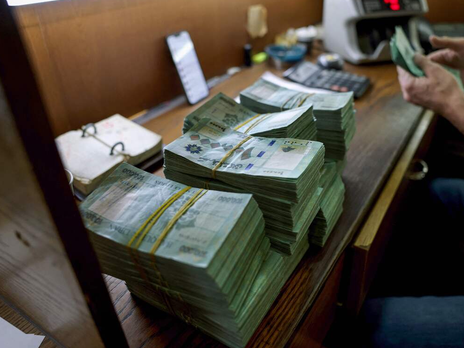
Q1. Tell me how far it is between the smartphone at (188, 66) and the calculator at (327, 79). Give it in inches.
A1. Best guess: 11.0 inches.

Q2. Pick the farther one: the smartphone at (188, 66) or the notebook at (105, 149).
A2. The smartphone lies farther out.

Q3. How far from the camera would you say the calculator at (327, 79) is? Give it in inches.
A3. It's roughly 35.3 inches from the lens.

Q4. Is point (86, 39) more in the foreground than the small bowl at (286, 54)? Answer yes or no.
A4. yes

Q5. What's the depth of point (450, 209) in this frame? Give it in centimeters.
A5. Roughly 82.1 centimeters.

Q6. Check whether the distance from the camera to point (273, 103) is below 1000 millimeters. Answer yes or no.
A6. yes

